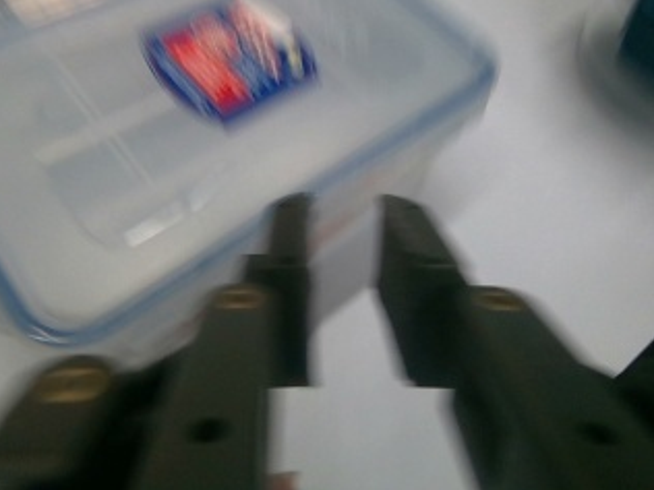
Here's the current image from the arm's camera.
[INFO] 3D dist point (x=168, y=462) to point (x=154, y=315): 8 cm.
[INFO] distant one of point (x=154, y=315), point (x=621, y=236): Point (x=621, y=236).
[INFO] point (x=553, y=139) → point (x=522, y=98) length: 4 cm.
[INFO] depth to point (x=168, y=462): 5 cm.
[INFO] point (x=524, y=38) camera depth: 32 cm.
[INFO] closer one (point (x=553, y=139), point (x=433, y=46)): Point (x=433, y=46).
[INFO] distance from camera to point (x=522, y=98): 29 cm.
